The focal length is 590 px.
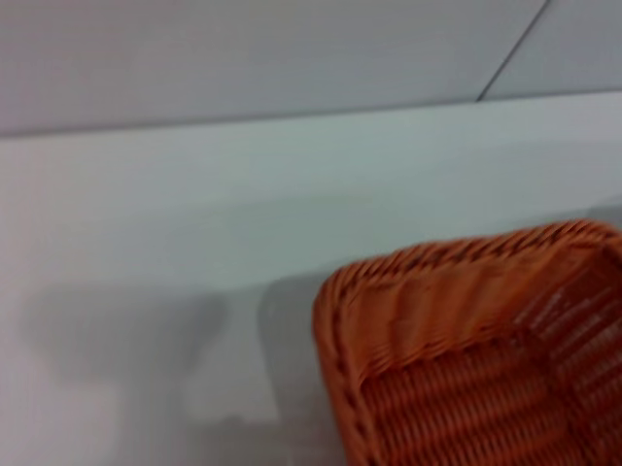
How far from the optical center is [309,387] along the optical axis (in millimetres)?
342

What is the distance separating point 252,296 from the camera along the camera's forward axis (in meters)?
0.363

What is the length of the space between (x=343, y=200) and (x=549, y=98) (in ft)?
0.820

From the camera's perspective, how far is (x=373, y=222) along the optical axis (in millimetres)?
414

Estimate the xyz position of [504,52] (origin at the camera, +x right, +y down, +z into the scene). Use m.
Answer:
(0.164, -0.150, 0.489)

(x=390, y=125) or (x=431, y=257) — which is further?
(x=390, y=125)

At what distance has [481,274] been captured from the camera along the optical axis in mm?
311

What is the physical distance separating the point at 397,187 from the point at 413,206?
1.8 cm

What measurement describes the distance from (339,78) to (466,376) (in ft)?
0.776

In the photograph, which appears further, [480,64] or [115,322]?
[480,64]

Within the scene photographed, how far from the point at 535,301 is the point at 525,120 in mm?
212

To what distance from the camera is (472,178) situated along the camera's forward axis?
18.18 inches

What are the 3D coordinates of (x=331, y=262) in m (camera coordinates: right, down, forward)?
(0.018, 0.018, 0.390)

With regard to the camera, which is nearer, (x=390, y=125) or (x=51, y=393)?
(x=51, y=393)

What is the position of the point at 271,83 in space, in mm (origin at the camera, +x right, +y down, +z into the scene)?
(-24, -112, 435)

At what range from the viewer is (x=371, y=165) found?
445mm

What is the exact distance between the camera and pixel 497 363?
369mm

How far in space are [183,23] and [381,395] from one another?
25.4 cm

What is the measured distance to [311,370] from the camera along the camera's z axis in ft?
1.140

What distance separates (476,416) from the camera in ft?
1.146

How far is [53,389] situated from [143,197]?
0.131m
